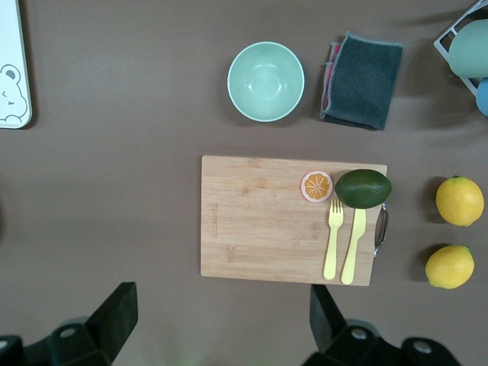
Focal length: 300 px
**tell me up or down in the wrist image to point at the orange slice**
Move up in the image.

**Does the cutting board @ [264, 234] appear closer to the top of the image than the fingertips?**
Yep.

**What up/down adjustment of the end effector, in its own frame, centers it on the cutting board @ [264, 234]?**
You'd move 3.1 in down.

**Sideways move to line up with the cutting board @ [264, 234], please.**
2.0 in to the right.

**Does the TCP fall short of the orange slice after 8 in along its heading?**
Yep

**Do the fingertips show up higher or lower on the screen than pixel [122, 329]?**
In the frame, the fingertips appear higher than pixel [122, 329].

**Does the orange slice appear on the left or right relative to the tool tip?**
That's right.

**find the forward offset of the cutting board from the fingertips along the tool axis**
15.1 in ahead.

